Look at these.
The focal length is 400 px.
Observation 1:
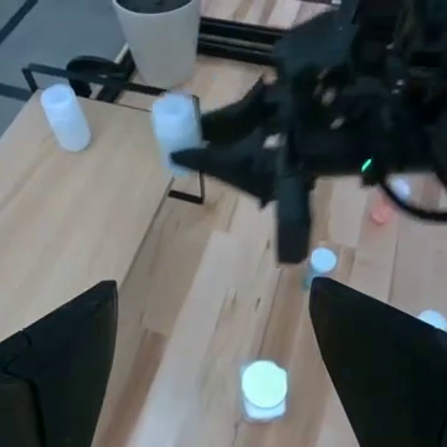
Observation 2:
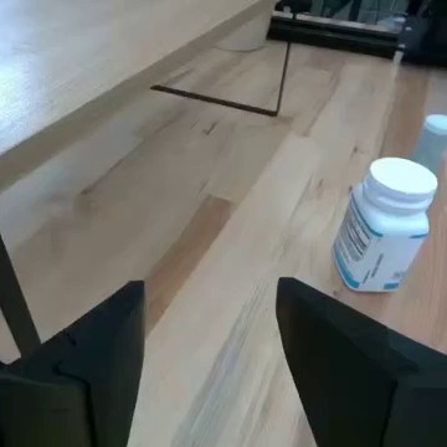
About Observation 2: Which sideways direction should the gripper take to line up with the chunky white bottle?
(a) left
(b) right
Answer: b
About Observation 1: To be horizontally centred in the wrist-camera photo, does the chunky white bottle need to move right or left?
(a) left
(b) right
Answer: b
